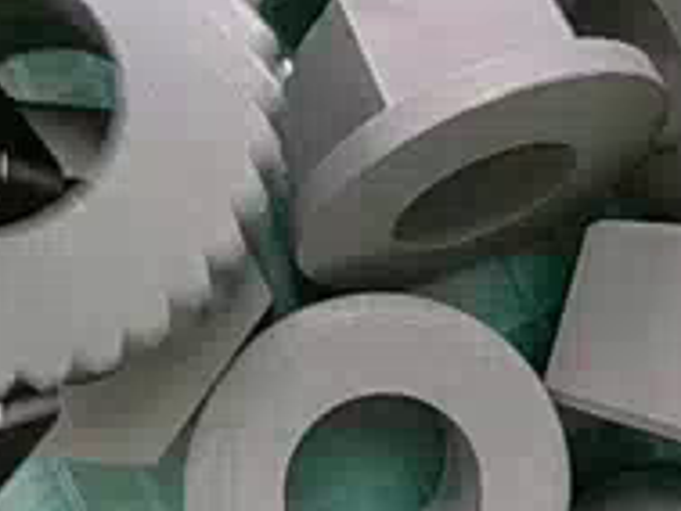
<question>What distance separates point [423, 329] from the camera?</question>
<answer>The picture puts point [423, 329] at a depth of 19.3 cm.</answer>
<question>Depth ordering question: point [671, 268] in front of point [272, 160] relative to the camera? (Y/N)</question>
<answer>N</answer>
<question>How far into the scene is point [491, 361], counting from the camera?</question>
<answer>From the viewpoint of this photo, point [491, 361] is 19.3 cm away.</answer>
